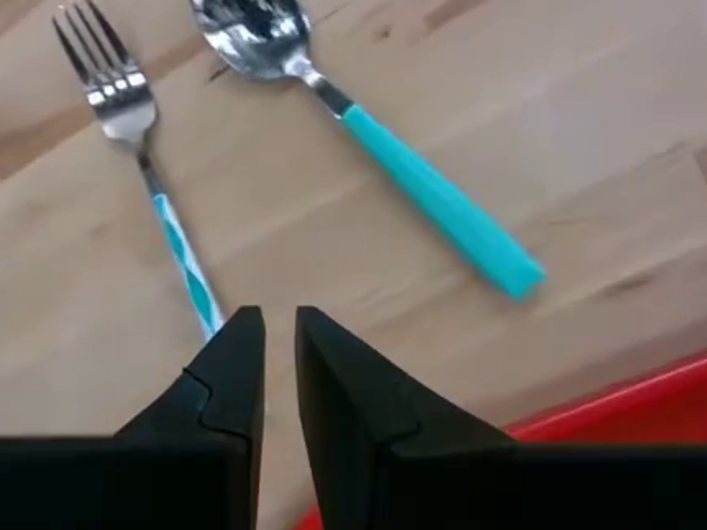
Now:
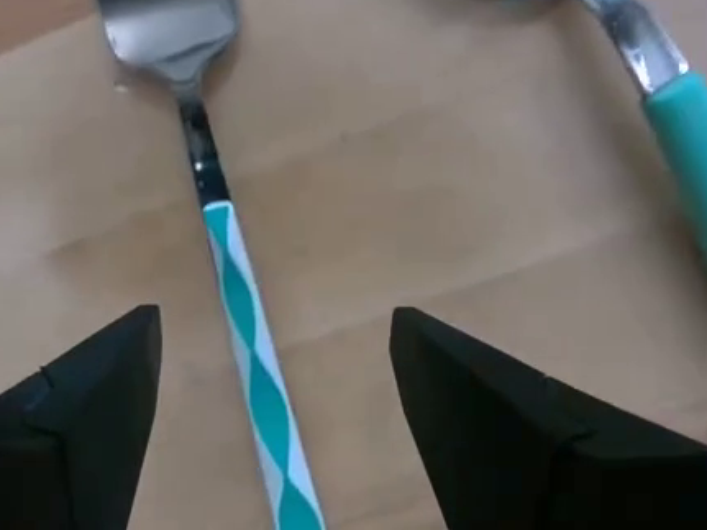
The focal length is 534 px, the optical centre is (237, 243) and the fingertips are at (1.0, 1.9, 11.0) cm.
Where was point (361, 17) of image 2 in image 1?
[210, 104]
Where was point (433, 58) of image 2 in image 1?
[244, 118]
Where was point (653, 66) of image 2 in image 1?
[339, 104]
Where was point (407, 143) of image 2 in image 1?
[241, 159]
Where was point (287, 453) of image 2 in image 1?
[211, 317]
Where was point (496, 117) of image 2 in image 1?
[278, 141]
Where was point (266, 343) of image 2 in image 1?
[191, 259]
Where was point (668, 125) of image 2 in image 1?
[352, 129]
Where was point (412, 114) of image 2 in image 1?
[241, 145]
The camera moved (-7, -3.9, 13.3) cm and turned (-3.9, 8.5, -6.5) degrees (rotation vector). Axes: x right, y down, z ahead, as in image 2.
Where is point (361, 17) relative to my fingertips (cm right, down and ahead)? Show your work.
Match in image 1: (210, 104)
Lens distortion: small
With the camera's turn undone = (210, 104) rotated by (3.9, -8.5, 6.5) degrees = (147, 55)
Disparity in x = 147 - 361 = -214 px
Pixels from centre = 147 - 237 = -90 px
Depth = (focal length × move right - pixels from centre × move ahead) / disparity = (534 × (-7) - (-90) × 13.3) / (-214) = (-3738 - (-1197)) / (-214) = -2541 / (-214) = 11.9 cm
Right of the camera = (x - centre x) × depth / focal length = (361 - 237) × 11.9 / 534 = 2.8 cm
Down from the camera = (y - centre y) × depth / focal length = (17 - 243) × 11.9 / 534 = -5.0 cm
From the fingertips = (right, down, depth) - fingertips = (2.8, -5.0, 11.9) - (1.0, 1.9, 11.0) = (1.8, -6.9, 0.9) cm
Between the fingers? no
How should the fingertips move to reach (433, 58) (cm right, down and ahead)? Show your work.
Match in image 1: (244, 118)
Lens distortion: small
With the camera's turn undone = (244, 118) rotated by (3.9, -8.5, 6.5) degrees = (181, 75)
Disparity in x = 181 - 433 = -252 px
Pixels from centre = 181 - 237 = -56 px
Depth = (focal length × move right - pixels from centre × move ahead) / disparity = (534 × (-7) - (-56) × 13.3) / (-252) = (-3738 - (-744.8)) / (-252) = -2993.2 / (-252) = 11.9 cm
Right of the camera = (x - centre x) × depth / focal length = (433 - 237) × 11.9 / 534 = 4.4 cm
Down from the camera = (y - centre y) × depth / focal length = (58 - 243) × 11.9 / 534 = -4.1 cm
From the fingertips = (right, down, depth) - fingertips = (4.4, -4.1, 11.9) - (1.0, 1.9, 11.0) = (3.4, -6.0, 0.9) cm
Between the fingers? no
